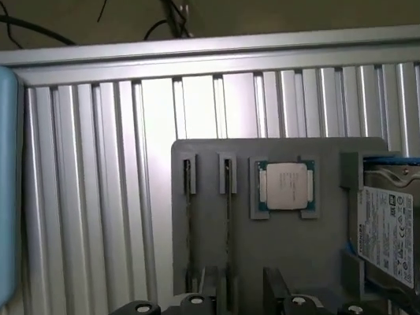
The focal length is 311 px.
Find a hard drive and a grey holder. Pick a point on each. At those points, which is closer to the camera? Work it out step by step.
Hard drive: at (394, 238), depth ≈ 21.9 cm
Grey holder: at (320, 266), depth ≈ 29.6 cm
Compare the depths: 21.9 < 29.6
Answer: hard drive
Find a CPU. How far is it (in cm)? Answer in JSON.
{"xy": [287, 185], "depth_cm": 28.3}
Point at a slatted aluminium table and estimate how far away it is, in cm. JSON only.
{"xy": [108, 203], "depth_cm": 30.2}
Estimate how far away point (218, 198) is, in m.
0.29
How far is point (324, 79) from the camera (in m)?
0.30
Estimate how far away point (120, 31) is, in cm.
116.8
